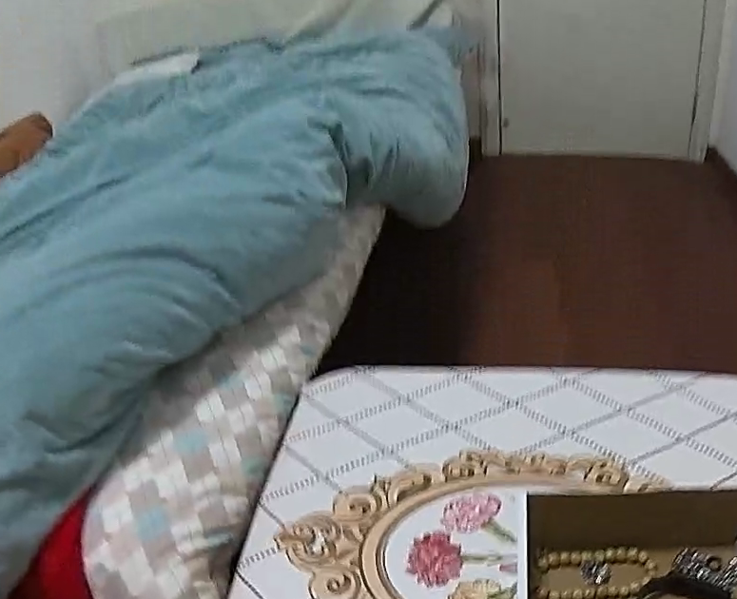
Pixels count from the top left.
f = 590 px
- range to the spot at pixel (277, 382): 0.62 meters.
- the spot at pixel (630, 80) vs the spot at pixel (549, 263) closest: The spot at pixel (549, 263).
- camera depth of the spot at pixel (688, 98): 2.01 meters.
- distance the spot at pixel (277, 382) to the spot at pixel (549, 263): 1.14 meters.
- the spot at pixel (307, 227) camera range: 0.69 meters.
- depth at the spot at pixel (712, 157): 2.07 meters.
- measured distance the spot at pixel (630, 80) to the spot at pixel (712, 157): 0.47 meters.
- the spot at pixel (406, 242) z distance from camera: 1.78 meters.
